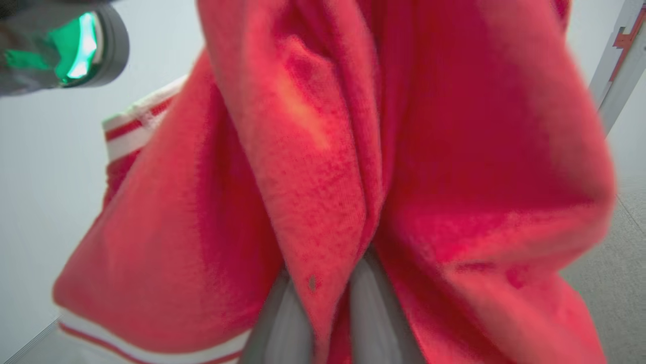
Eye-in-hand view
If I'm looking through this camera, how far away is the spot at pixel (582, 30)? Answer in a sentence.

Seen from the camera, the spot at pixel (582, 30) lies at a depth of 456 mm.

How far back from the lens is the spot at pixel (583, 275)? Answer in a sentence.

Along the camera's viewing axis, the spot at pixel (583, 275) is 290 mm out.

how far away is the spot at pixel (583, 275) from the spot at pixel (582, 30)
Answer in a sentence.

The estimated distance from the spot at pixel (583, 275) to the spot at pixel (582, 30) is 484 mm.

